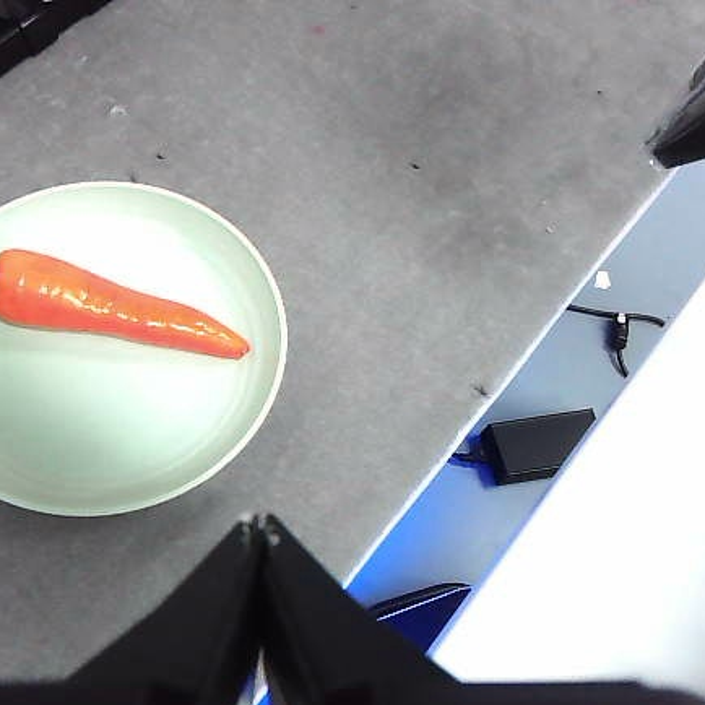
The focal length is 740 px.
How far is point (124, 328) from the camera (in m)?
0.394
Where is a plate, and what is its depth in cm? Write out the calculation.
Location: (64, 423)
Edge pixels: (3, 499), (196, 203)
Apparent size = sqrt((196 - 3)^2 + (499 - 203)^2) = 353 px
Physical size: about 19.4 cm
Distance = focal length * physical size / apparent size = 740 * 19.4 / 353 = 40.7 cm
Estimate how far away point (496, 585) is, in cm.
35.4
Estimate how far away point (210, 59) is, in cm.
50.9
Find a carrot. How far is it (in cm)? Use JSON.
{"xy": [39, 291], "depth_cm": 37.9}
